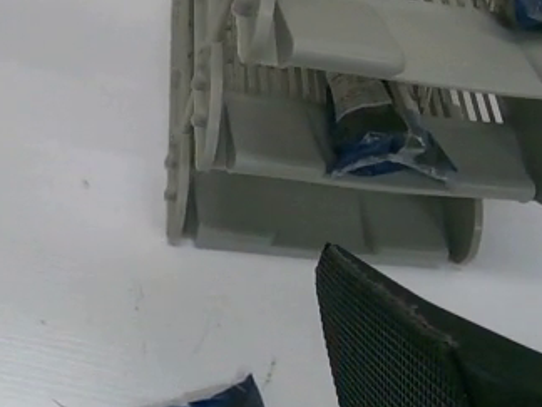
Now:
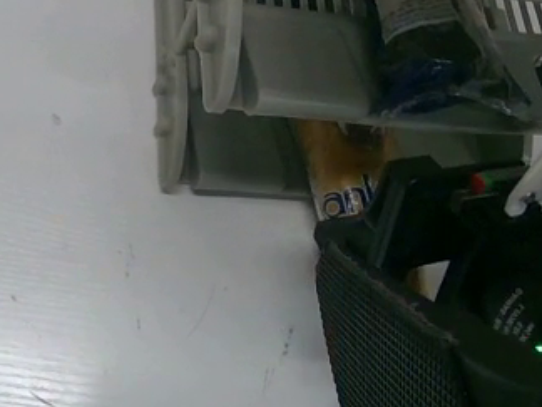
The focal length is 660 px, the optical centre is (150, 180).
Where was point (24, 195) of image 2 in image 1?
[56, 241]
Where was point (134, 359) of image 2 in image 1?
[139, 377]
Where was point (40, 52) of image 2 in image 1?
[76, 132]
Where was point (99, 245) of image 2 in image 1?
[115, 284]
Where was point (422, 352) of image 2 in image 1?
on the gripper
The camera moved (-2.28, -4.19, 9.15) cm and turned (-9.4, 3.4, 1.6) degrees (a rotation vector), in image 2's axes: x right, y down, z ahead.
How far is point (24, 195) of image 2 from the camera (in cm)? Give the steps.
Match in image 1: (56, 241)
Lens distortion: small
Corrected for the turn = (56, 241) rotated by (9.4, -3.4, -1.6) degrees = (16, 136)
Disparity in y = 136 - 195 = -59 px
Pixels from centre = 136 - 180 = -44 px
Depth = (focal length · move down - pixels from centre · move ahead) / disparity = (660 · (-4.19) - (-44) · 9.15) / (-59) = (-2765.4 - (-402.6)) / (-59) = -2362.8 / (-59) = 40.0 cm
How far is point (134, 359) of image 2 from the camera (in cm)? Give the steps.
Match in image 1: (139, 377)
Lens distortion: small
Corrected for the turn = (139, 377) rotated by (9.4, -3.4, -1.6) degrees = (105, 265)
Disparity in y = 265 - 359 = -94 px
Pixels from centre = 265 - 180 = 85 px
Depth = (focal length · move down - pixels from centre · move ahead) / disparity = (660 · (-4.19) - 85 · 9.15) / (-94) = (-2765.4 - 777.75) / (-94) = -3543.15 / (-94) = 37.7 cm
